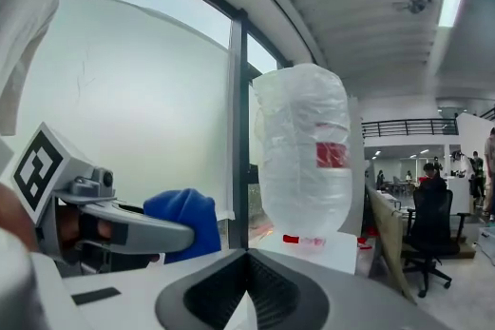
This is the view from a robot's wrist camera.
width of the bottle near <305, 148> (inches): 8
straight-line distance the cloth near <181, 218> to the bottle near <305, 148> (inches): 10
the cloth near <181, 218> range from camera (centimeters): 13
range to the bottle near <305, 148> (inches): 11
